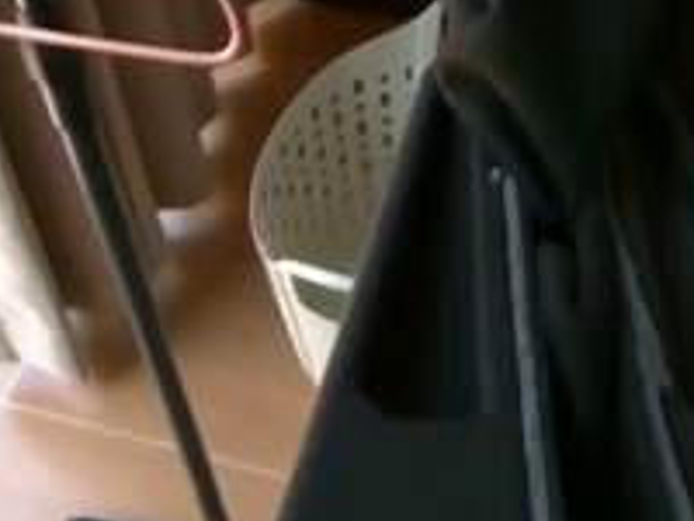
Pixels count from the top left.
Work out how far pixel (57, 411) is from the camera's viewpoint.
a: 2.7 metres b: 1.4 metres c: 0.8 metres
b
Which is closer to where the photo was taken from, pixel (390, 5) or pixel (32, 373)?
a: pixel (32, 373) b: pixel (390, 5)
a
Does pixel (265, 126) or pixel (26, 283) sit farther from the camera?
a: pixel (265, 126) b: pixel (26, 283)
a
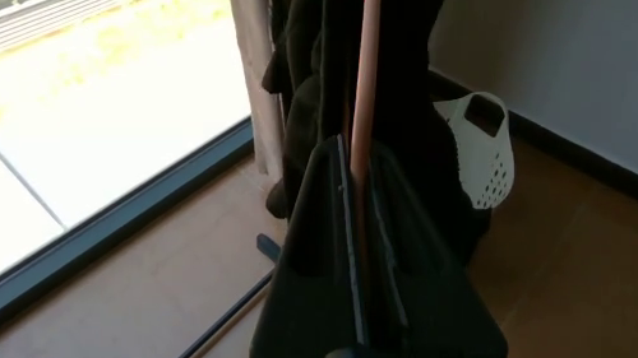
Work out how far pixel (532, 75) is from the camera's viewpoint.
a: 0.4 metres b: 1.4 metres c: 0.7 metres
b
